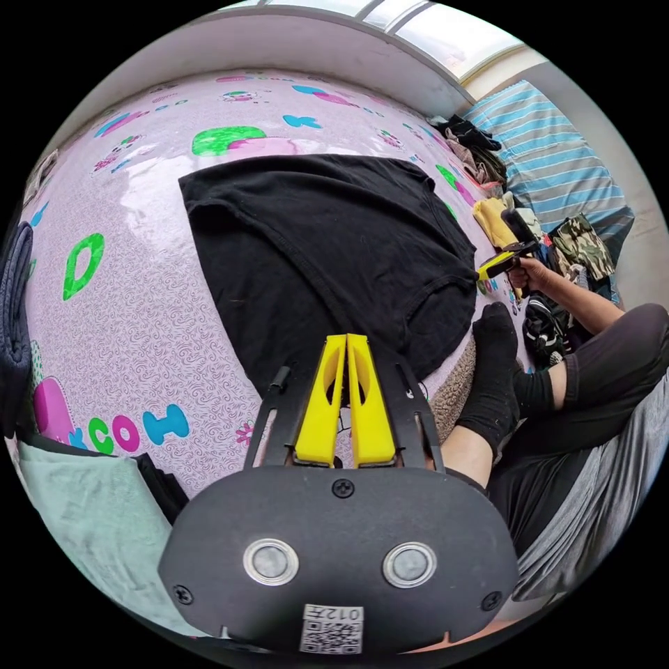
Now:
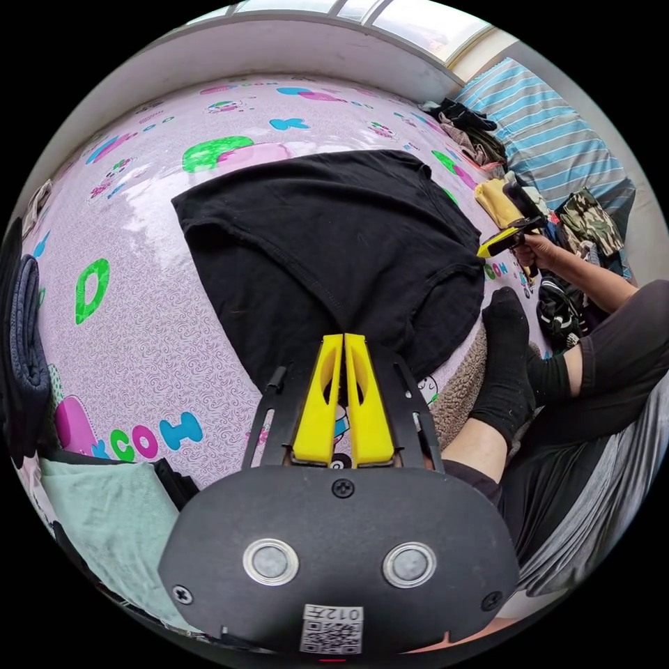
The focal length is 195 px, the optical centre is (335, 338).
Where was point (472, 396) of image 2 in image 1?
[459, 405]
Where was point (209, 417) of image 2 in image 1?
[197, 412]
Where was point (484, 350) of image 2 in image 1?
[473, 361]
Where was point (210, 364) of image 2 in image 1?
[202, 354]
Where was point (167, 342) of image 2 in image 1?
[158, 327]
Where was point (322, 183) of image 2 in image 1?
[331, 182]
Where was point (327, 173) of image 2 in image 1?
[336, 172]
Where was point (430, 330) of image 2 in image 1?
[424, 337]
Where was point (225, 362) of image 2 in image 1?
[219, 353]
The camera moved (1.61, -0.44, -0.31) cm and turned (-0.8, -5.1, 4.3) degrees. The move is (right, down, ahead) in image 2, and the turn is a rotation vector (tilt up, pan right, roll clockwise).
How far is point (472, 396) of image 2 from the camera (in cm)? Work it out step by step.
In image 1: (459, 405)
Lens distortion: too large to triangulate
Depth by eye ≈ 23.9 cm
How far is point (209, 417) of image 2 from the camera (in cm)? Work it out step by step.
In image 1: (197, 412)
Lens distortion: too large to triangulate
Depth by eye ≈ 15.1 cm
